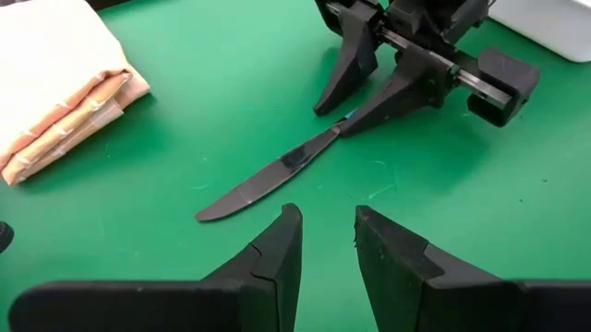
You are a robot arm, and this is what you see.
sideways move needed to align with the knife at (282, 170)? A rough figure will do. The TCP must translate sideways to align with the knife at (282, 170), by 2 cm left.
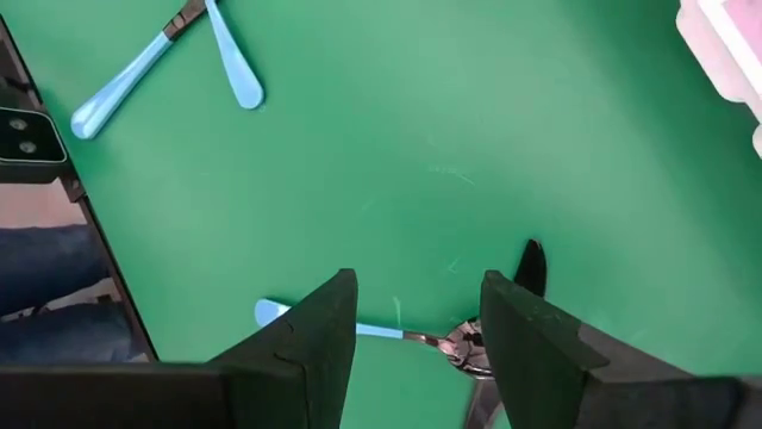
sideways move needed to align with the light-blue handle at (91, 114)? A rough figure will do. The TCP must translate sideways to align with the light-blue handle at (91, 114), by 22 cm left.
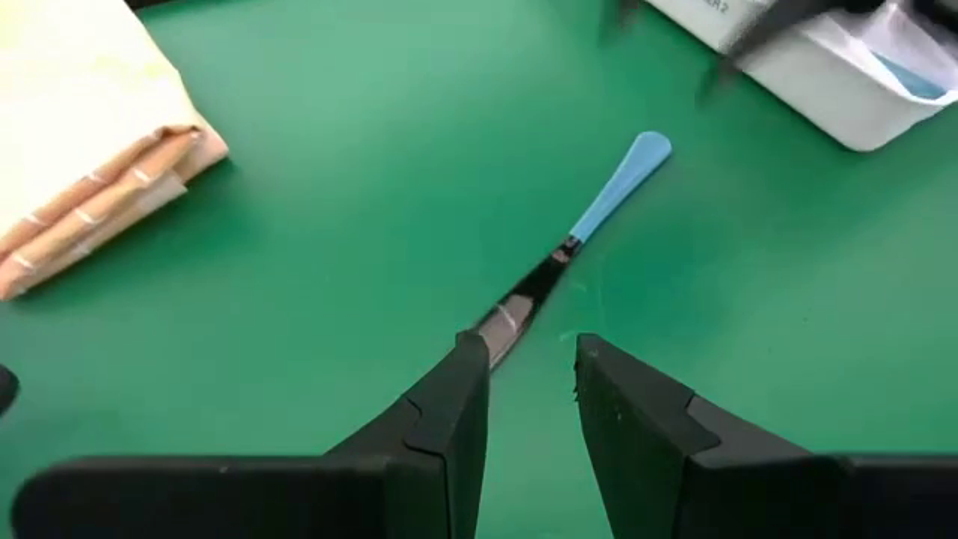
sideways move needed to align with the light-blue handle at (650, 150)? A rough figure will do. The TCP must translate sideways to align with the light-blue handle at (650, 150), by 9 cm right.
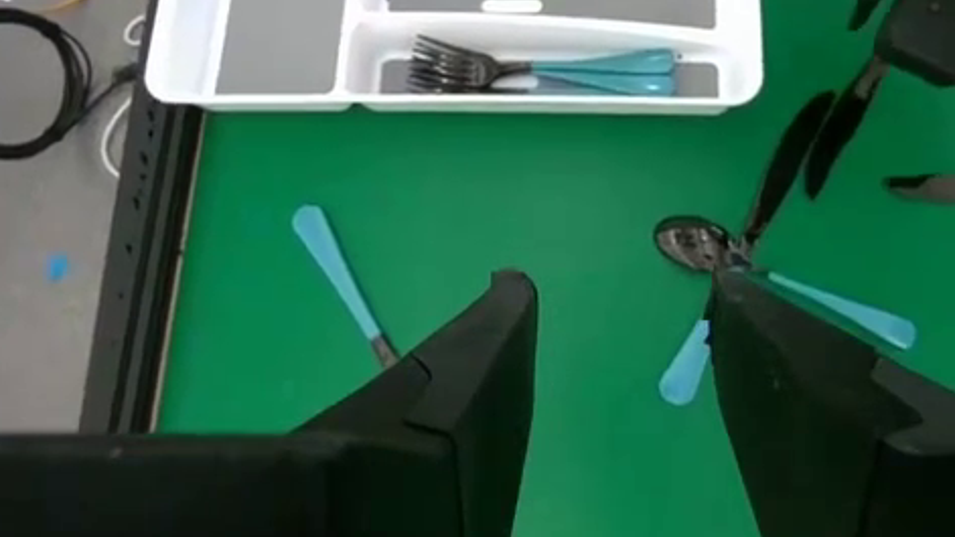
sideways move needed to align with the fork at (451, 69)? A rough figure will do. The TCP must translate sideways to align with the fork at (451, 69), by 9 cm left.
